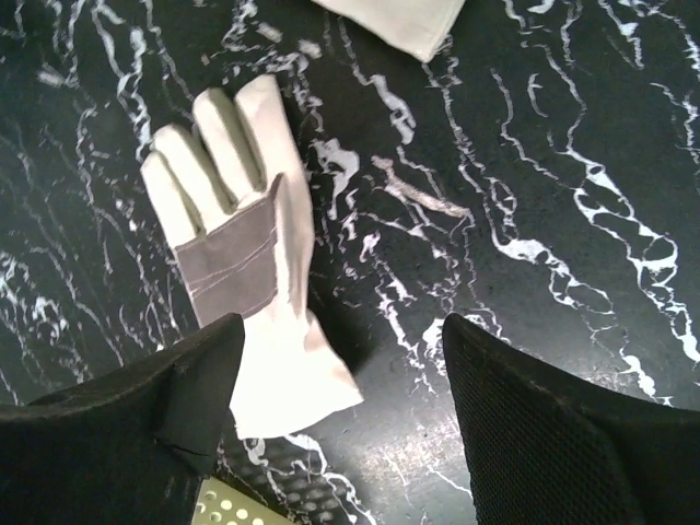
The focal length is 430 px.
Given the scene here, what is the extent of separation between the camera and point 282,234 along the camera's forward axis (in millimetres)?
220

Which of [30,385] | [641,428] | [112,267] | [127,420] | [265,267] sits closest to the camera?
[641,428]

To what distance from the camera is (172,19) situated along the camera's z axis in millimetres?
328

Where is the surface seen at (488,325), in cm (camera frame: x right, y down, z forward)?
(9.4, 4.0, 29.2)

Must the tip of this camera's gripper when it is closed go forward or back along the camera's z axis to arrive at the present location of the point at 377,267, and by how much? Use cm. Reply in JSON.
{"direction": "forward", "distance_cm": 15.9}

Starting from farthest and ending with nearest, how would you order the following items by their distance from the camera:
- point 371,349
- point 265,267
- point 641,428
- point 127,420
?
point 371,349
point 265,267
point 127,420
point 641,428

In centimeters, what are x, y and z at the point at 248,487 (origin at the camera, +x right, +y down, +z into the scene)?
(-8.6, 18.7, 36.1)

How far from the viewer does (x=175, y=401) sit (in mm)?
90

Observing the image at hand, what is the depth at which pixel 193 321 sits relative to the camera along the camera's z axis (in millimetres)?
354

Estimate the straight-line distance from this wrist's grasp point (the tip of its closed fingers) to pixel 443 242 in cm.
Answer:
16.3

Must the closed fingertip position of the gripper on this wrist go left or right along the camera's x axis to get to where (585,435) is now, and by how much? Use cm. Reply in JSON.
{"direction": "right", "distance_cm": 3.6}

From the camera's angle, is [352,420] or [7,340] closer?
[352,420]

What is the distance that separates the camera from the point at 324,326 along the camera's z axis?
324 millimetres

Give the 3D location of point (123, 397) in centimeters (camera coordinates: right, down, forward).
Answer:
(-4.0, 2.3, 7.5)

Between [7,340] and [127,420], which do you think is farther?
[7,340]

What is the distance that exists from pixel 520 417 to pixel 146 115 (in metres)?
0.362

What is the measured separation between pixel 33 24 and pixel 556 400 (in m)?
0.481

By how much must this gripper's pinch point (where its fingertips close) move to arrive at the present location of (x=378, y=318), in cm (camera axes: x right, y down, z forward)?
(2.3, 1.8, 16.3)

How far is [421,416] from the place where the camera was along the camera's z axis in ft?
1.025

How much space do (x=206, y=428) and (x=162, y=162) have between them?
27.3 cm

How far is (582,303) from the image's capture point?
10.81 inches

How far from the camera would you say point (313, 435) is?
0.338 metres

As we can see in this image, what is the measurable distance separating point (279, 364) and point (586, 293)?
0.679 feet

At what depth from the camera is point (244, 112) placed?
30.6 centimetres

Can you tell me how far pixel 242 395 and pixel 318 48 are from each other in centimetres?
25.7

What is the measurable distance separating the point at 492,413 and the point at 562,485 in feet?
0.104

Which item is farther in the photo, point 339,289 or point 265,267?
point 339,289
